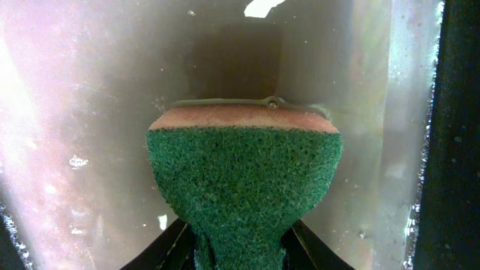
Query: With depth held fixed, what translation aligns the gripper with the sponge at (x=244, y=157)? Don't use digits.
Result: Zero centimetres to the right / four centimetres up
